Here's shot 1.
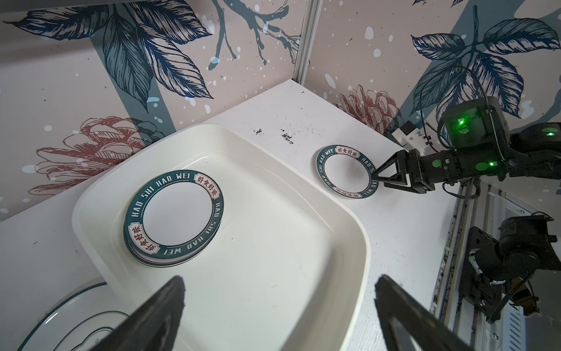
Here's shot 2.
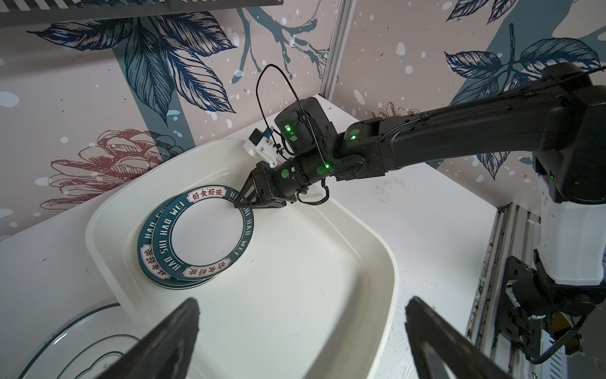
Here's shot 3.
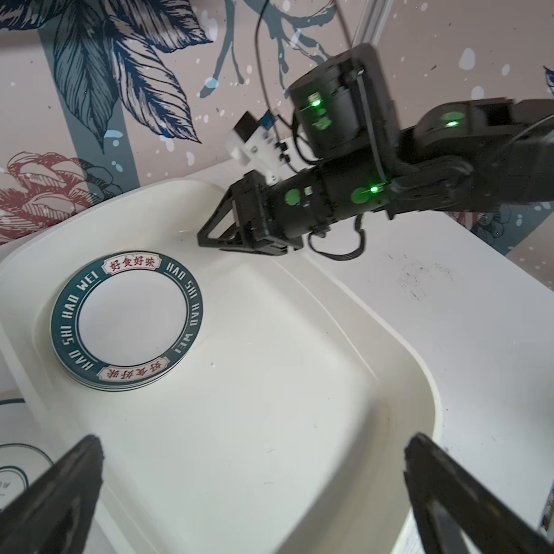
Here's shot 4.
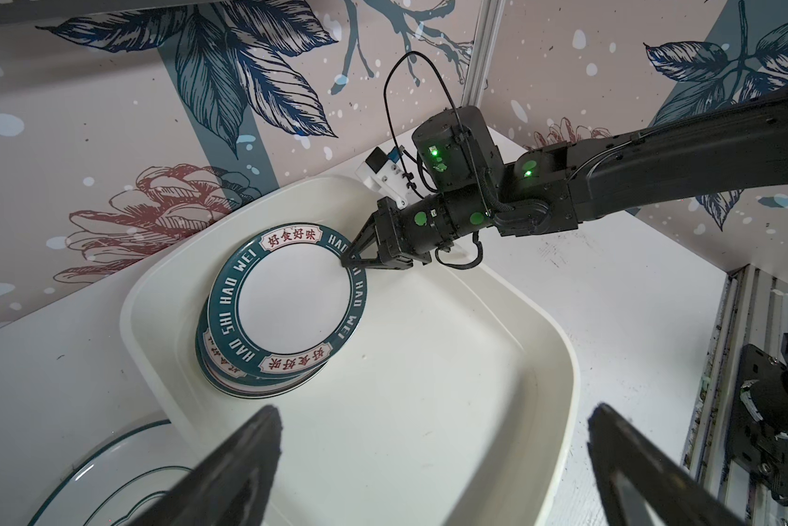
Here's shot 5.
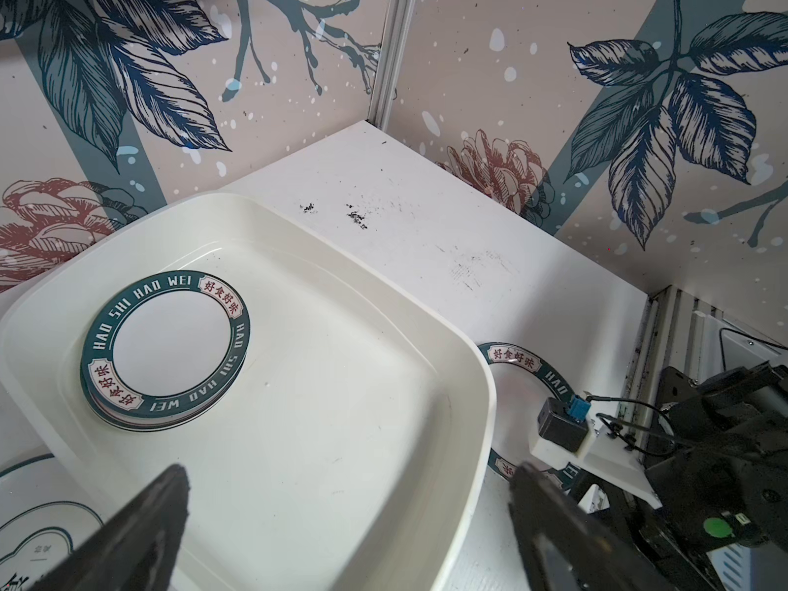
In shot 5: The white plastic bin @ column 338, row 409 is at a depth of 0.407 m.
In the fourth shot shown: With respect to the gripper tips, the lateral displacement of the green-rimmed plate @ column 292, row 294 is 0.190 m left.
